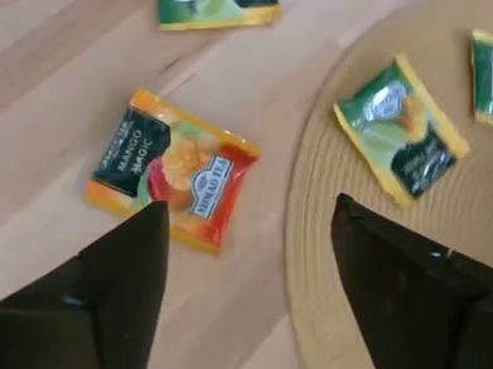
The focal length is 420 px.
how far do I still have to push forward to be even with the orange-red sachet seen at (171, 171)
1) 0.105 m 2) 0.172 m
1) 0.105 m
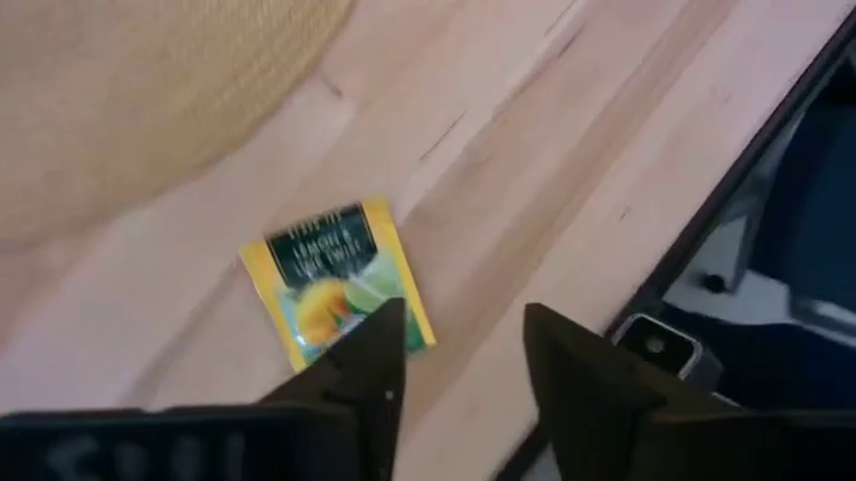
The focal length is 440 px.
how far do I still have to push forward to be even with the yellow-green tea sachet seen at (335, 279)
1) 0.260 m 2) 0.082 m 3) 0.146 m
2) 0.082 m
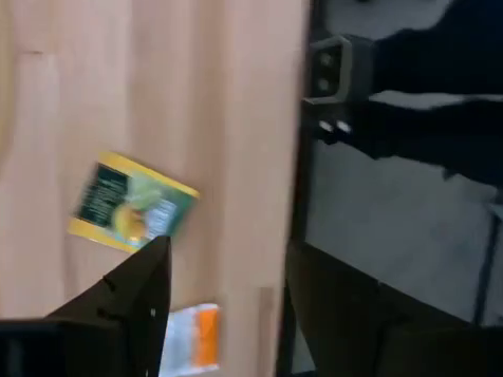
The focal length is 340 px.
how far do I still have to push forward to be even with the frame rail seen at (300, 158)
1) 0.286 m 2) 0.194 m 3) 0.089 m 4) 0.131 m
2) 0.194 m
